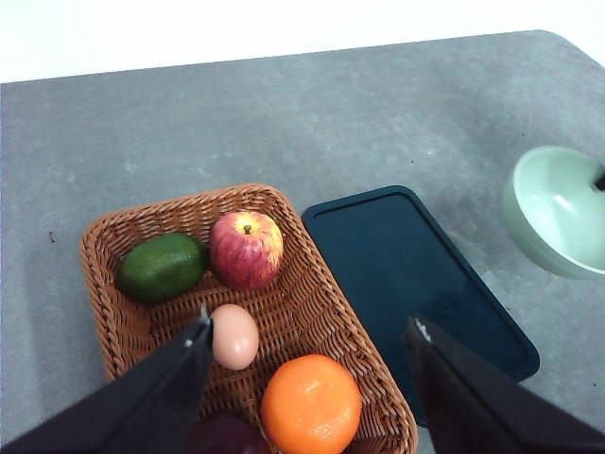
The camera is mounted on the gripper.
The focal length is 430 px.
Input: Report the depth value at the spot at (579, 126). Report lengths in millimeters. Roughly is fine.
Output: 763 millimetres
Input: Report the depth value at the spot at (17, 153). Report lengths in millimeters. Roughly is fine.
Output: 517 millimetres
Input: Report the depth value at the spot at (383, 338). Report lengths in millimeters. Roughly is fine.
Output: 436 millimetres
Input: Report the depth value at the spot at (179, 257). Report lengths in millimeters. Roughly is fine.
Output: 390 millimetres
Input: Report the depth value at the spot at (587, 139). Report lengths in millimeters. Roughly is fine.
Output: 741 millimetres
